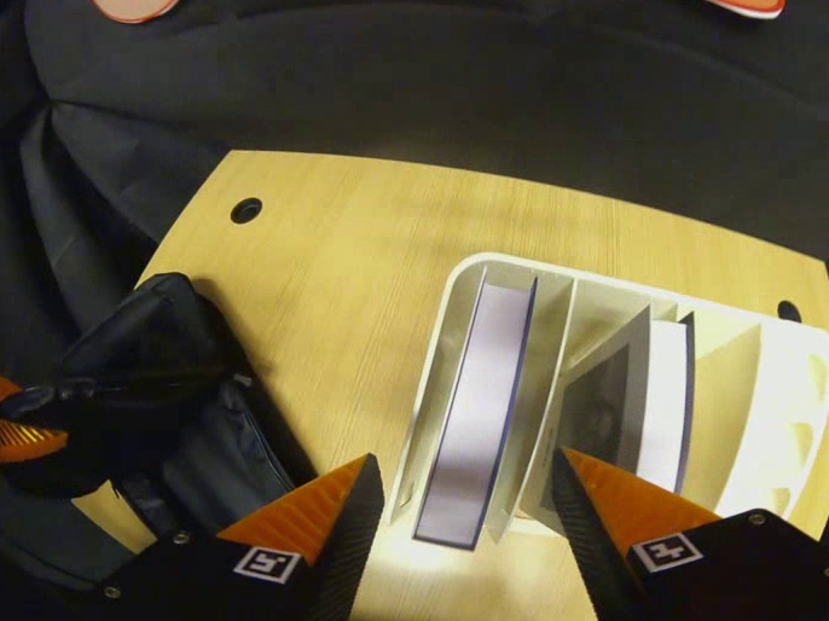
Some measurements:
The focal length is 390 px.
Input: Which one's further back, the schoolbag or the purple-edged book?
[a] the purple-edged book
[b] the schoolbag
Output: [b]
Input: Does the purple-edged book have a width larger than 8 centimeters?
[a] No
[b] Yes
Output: [a]
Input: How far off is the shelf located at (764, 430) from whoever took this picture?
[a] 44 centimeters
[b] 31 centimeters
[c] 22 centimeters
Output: [c]
